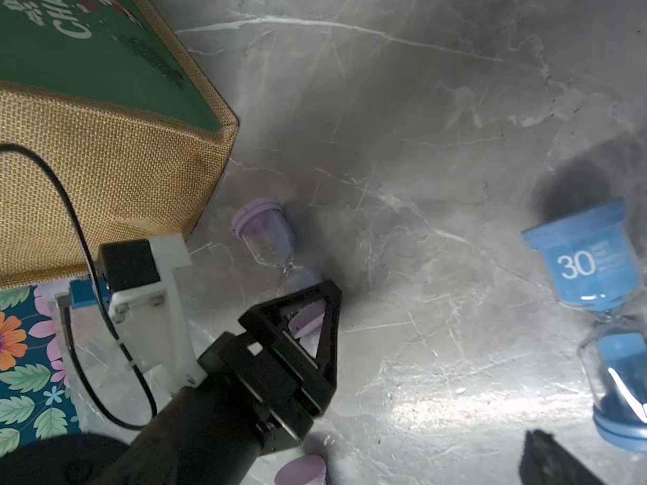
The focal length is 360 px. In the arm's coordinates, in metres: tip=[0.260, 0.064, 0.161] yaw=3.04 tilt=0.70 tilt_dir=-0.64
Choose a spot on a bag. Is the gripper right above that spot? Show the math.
Bag: at (5, 160)
Spot straight below the gripper: (486, 311)
Gap right in the image ≈ -0.255 m
Gap up in the image ≈ 0.086 m
Image right, in the arm's axes = (cos(yaw), sin(yaw)) = (cos(3.04), sin(3.04)) = (-0.995, 0.101)
Image up, in the arm's axes = (-sin(yaw), cos(yaw)) = (-0.101, -0.995)
Move = gap right · image right + gap up · image up = -0.255 · (-0.995, 0.101) + 0.086 · (-0.101, -0.995) = (0.245, -0.111) m
Target = tip + move = (0.260, 0.064) + (0.245, -0.111) = (0.505, -0.047) m
Length of the move = √(0.245² + (-0.111)²) = 0.269 m
Lined up (within 0.02 m)? 0.269 ≥ 0.02, so no
